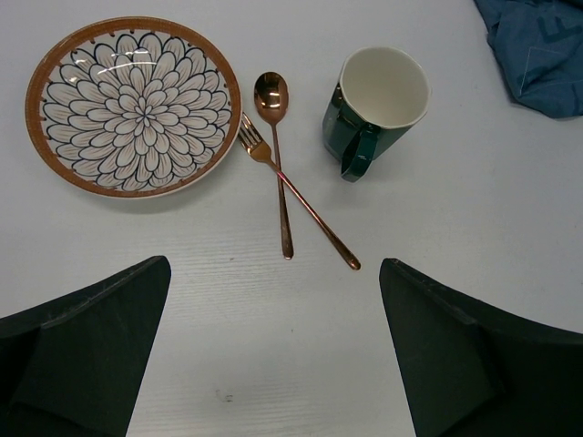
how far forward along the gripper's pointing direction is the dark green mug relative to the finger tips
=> 21.5 cm
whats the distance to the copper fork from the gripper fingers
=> 26.3 cm
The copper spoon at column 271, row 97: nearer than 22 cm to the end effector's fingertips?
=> no
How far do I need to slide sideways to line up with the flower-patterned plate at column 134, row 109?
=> left 16.2 cm
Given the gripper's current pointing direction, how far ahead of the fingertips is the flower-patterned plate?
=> 25.7 cm
